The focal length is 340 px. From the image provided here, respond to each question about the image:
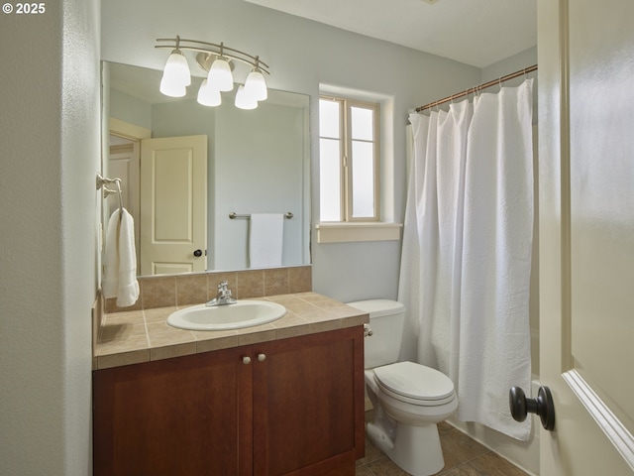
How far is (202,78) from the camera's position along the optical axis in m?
1.80

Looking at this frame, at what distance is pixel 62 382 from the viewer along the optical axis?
0.59 meters

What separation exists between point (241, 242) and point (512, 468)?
1.88 metres

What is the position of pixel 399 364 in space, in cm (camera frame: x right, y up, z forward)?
(48, -74, 198)

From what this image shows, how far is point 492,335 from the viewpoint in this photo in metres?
1.89

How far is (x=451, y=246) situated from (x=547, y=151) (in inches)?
62.7

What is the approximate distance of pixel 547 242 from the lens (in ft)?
2.02

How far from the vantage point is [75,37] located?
0.73 metres

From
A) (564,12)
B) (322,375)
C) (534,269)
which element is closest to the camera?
(564,12)

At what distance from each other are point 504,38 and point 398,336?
2.13m

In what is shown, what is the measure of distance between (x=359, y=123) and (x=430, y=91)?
2.08 ft

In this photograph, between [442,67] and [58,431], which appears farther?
[442,67]

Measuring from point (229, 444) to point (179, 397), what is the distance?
28 centimetres

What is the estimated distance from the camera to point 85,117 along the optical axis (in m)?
0.96

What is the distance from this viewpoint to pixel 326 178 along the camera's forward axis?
2.30 m

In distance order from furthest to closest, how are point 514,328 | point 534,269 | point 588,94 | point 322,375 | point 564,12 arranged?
point 534,269, point 514,328, point 322,375, point 564,12, point 588,94

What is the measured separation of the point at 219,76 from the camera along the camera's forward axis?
1.74 metres

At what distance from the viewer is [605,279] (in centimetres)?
39

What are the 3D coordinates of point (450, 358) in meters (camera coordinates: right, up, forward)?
(0.82, -0.74, 2.08)

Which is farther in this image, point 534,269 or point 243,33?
point 534,269

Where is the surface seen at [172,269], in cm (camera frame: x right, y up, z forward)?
(-75, -16, 176)

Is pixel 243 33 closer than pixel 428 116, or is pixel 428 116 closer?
pixel 243 33

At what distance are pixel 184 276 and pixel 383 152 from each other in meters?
1.61
